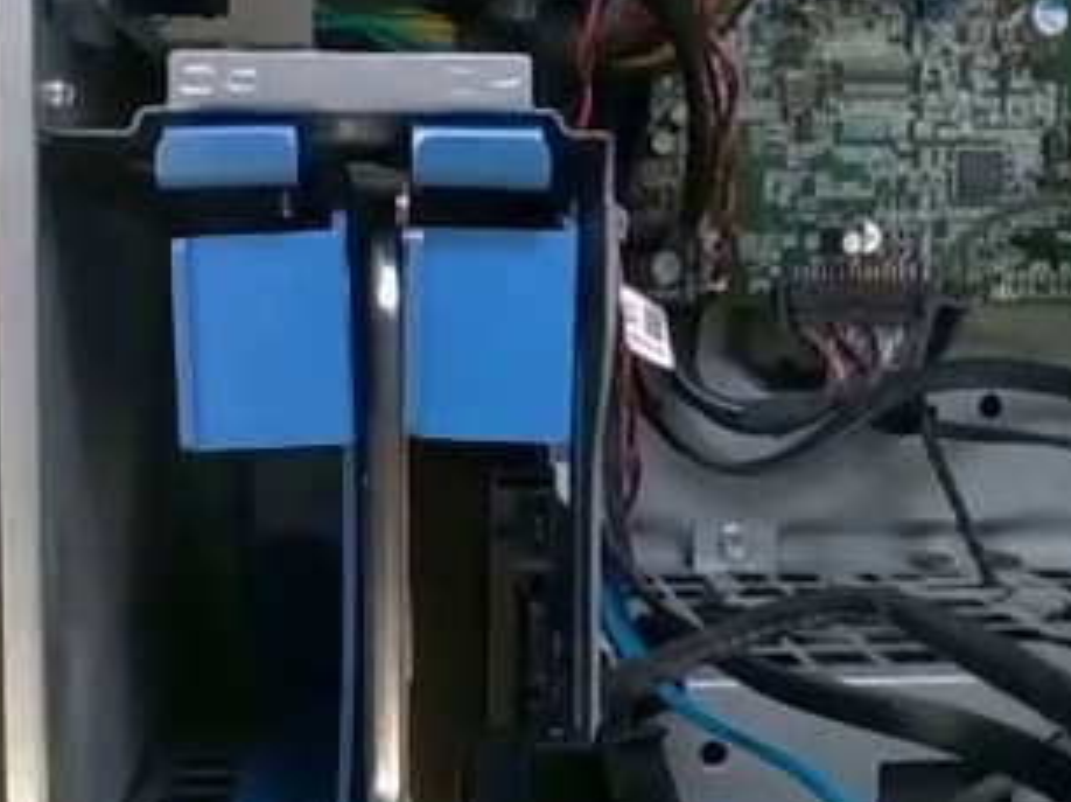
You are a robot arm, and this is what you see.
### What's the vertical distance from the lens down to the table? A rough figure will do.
32 cm

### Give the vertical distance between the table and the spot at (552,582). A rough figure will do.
14 cm

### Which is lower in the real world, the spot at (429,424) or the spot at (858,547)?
the spot at (858,547)

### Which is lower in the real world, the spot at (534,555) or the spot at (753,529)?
the spot at (753,529)

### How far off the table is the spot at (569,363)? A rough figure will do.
15 cm

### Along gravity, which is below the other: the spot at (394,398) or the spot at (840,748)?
the spot at (840,748)

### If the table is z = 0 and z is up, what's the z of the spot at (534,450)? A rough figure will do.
14 cm

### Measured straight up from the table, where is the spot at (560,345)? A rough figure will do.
15 cm

